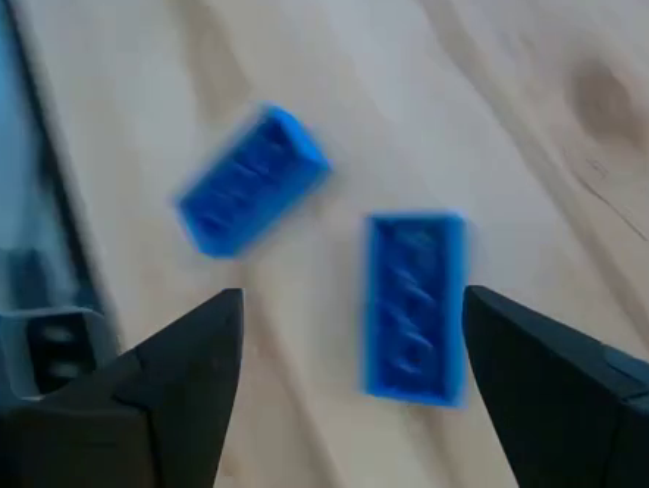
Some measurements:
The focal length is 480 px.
If the small blue studded plastic brick @ [272, 166] stays put and the blue block @ [416, 240] is nudged so they separate, which way is the blue block @ [416, 240] nudged, right or left, as the camera sees it?
Answer:
right
An arrow in the image starts at the small blue studded plastic brick @ [272, 166] and ends at the blue block @ [416, 240]. Ignoring vertical movement, which way does it point, right or left?
Answer:
right
